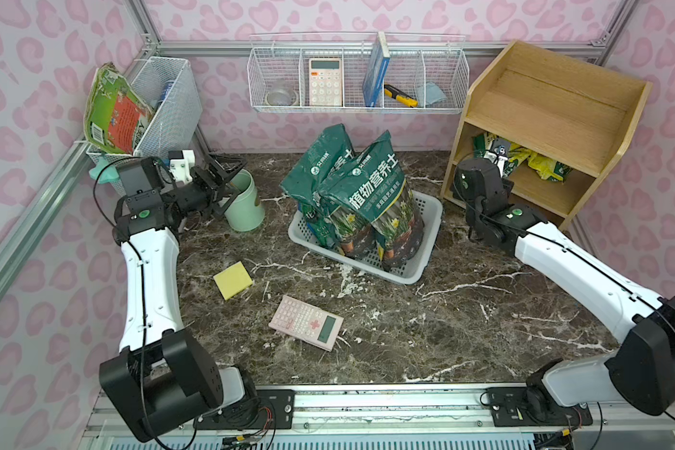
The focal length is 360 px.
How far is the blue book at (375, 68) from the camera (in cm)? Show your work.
True span ≈ 18.5 cm
Endpoints: (368, 106), (382, 31)
Apparent span = √((382 - 368)² + (106 - 31)²) = 76 px
Depth = focal length × true span / apparent span = 360 × 18.5 / 76 = 87.6 cm
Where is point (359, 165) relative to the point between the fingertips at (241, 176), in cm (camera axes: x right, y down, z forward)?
25.1, -2.5, 7.4
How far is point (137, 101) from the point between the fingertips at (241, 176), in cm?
30.9
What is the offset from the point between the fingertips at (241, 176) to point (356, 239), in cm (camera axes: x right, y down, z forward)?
24.3, 15.4, 11.9
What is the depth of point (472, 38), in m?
0.976
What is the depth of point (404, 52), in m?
0.966
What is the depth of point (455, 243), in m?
1.004
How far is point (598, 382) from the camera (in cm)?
52.6
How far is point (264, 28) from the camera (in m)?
0.950
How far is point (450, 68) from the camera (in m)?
0.993
